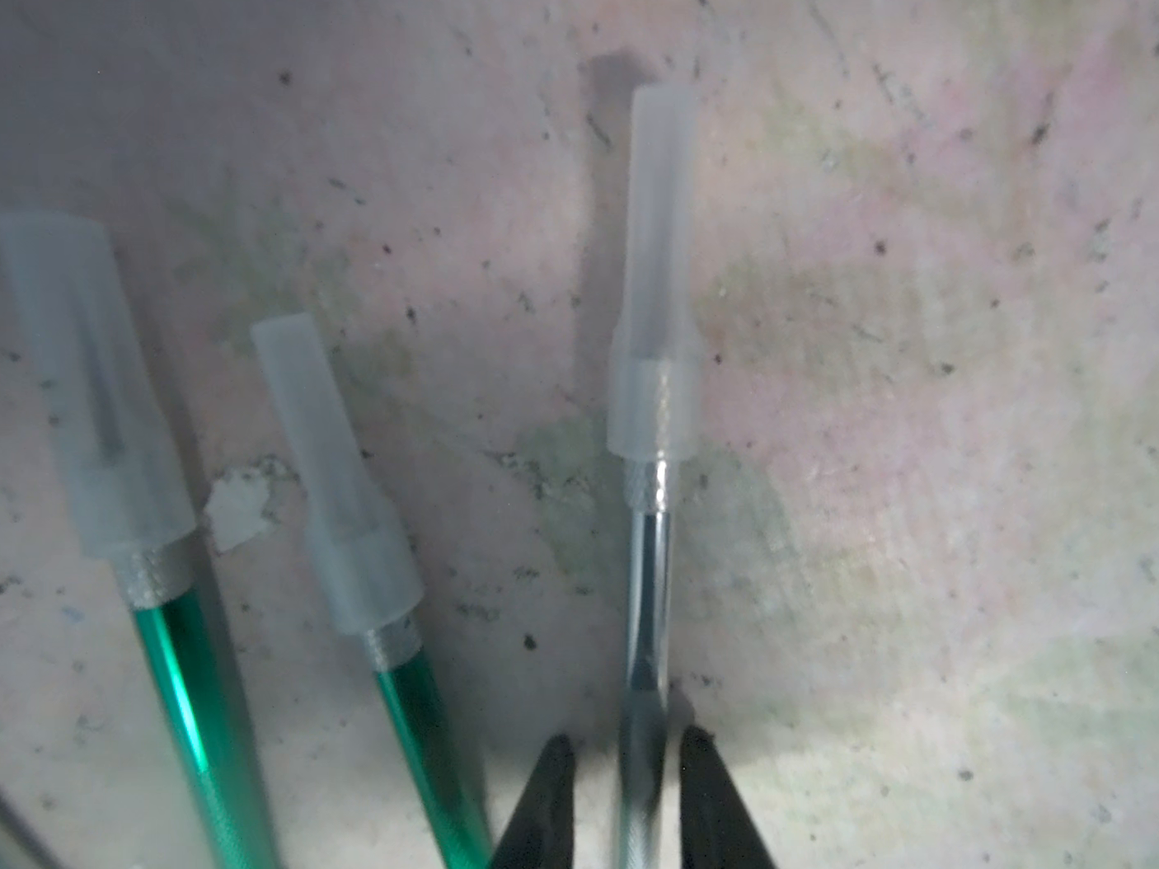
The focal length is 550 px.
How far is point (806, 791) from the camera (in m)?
0.095
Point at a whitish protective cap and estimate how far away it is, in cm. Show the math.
Pixel: (131, 509)
Edge pixels: (42, 391), (143, 363)
Size in the image = √((143 − 42)² + (391 − 363)²) = 105 px
Physical size ≈ 1.4 cm
Depth = focal length × physical size ÷ size in the image = 550 × 1.4 ÷ 105 = 7.3 cm
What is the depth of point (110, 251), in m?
0.070
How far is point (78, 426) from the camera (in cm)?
7.4
